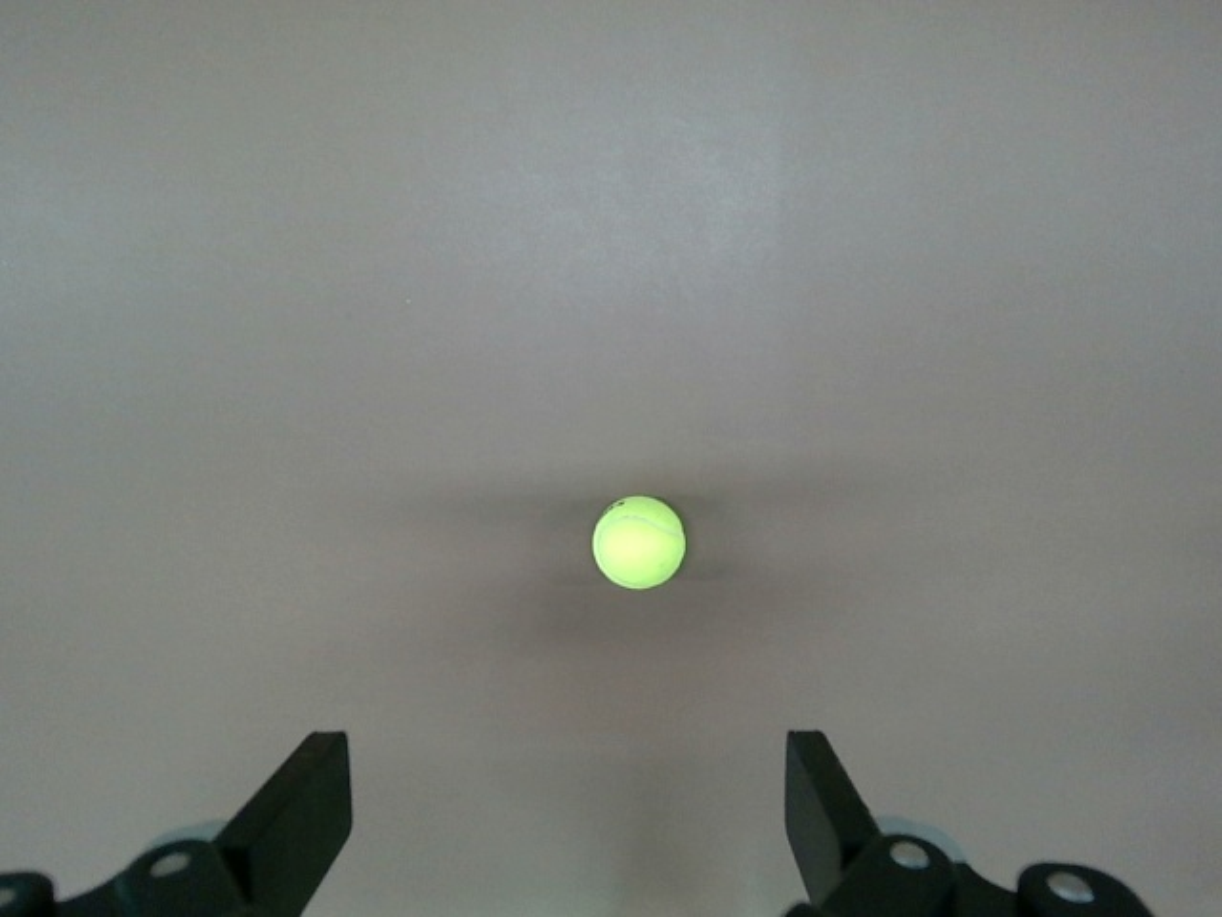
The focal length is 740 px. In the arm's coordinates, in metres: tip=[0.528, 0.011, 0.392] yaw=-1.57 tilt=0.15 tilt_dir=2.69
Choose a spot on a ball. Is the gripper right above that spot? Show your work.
Ball: at (638, 533)
Where the gripper would land: (638, 434)
Error right in the picture ≈ 0.002 m
Error up in the picture ≈ -0.059 m
Picture right, in the arm's axes = (cos(yaw), sin(yaw)) = (cos(-1.57), sin(-1.57)) = (0.001, -1.000)
Picture up, in the arm's axes = (-sin(yaw), cos(yaw)) = (1.000, 0.001)
Move = error right × picture right + error up × picture up = 0.002 × (0.001, -1.000) + (-0.059) × (1.000, 0.001) = (-0.059, -0.002) m
Target = tip + move = (0.528, 0.011) + (-0.059, -0.002) = (0.469, 0.009) m
Length of the move = √((-0.059)² + (-0.002)²) = 0.059 m
Lined up (within 0.02 m)? 0.059 ≥ 0.02, so no
